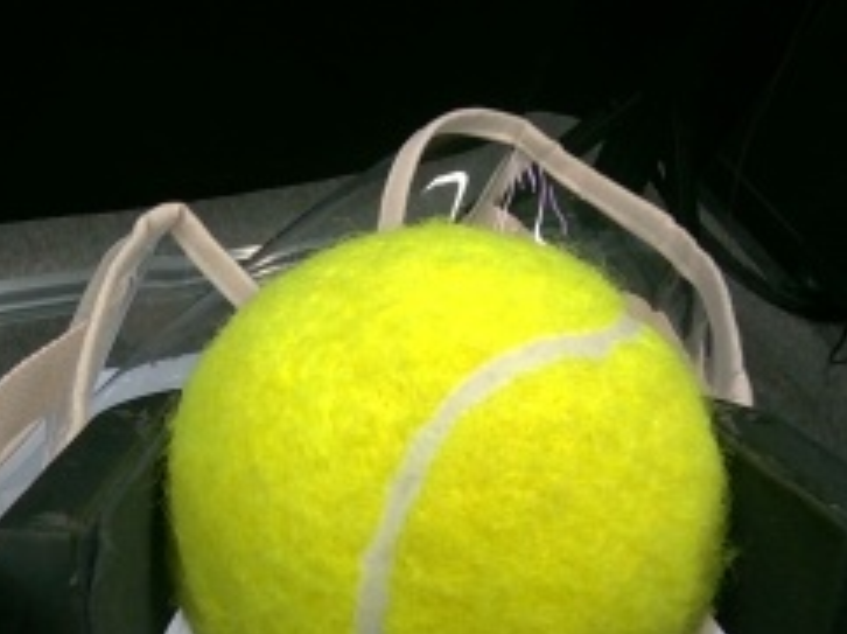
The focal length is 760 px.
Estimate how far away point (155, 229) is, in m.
0.227
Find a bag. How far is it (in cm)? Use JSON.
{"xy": [547, 197], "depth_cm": 33.2}
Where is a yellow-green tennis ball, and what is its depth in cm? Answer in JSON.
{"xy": [449, 467], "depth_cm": 6.9}
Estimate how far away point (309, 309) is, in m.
0.078
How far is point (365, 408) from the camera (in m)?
0.071
